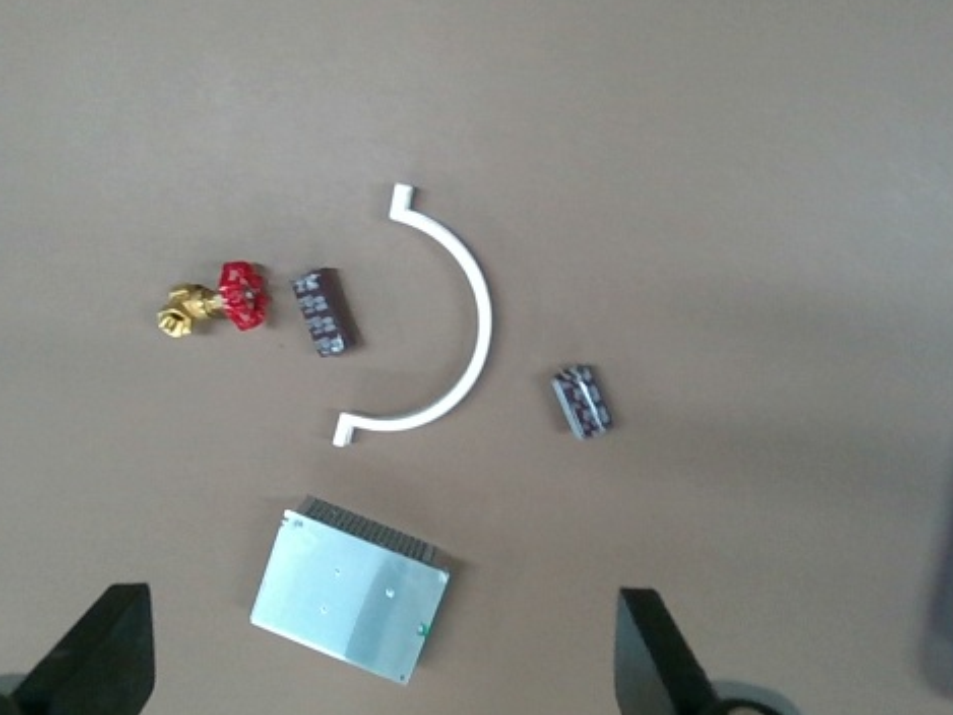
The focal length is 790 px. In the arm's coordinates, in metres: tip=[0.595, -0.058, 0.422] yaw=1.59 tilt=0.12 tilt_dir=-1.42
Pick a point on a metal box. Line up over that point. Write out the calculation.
Metal box: pixel (352, 588)
Spot straight below the gripper: (487, 359)
Error right in the picture: about -0.101 m
Error up in the picture: about -0.169 m
Picture right, in the arm's axes = (cos(yaw), sin(yaw)) = (cos(1.59), sin(1.59)) = (-0.019, 1.000)
Picture up, in the arm's axes = (-sin(yaw), cos(yaw)) = (-1.000, -0.019)
Move = error right * picture right + error up * picture up = -0.101 * (-0.019, 1.000) + (-0.169) * (-1.000, -0.019) = (0.171, -0.098) m
Goal = tip + move = (0.595, -0.058) + (0.171, -0.098) = (0.766, -0.156) m
Length of the move = sqrt(0.171^2 + (-0.098)^2) = 0.197 m
Lined up already (within 0.02 m)? 0.197 >= 0.02, so no
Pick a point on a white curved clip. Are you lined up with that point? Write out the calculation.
White curved clip: pixel (401, 202)
Spot straight below the gripper: (487, 359)
Error right in the picture: about -0.059 m
Error up in the picture: about 0.114 m
Picture right, in the arm's axes = (cos(yaw), sin(yaw)) = (cos(1.59), sin(1.59)) = (-0.019, 1.000)
Picture up, in the arm's axes = (-sin(yaw), cos(yaw)) = (-1.000, -0.019)
Move = error right * picture right + error up * picture up = -0.059 * (-0.019, 1.000) + 0.114 * (-1.000, -0.019) = (-0.113, -0.061) m
Goal = tip + move = (0.595, -0.058) + (-0.113, -0.061) = (0.482, -0.119) m
Length of the move = sqrt((-0.113)^2 + (-0.061)^2) = 0.128 m
Lined up (within 0.02 m)? 0.128 >= 0.02, so no
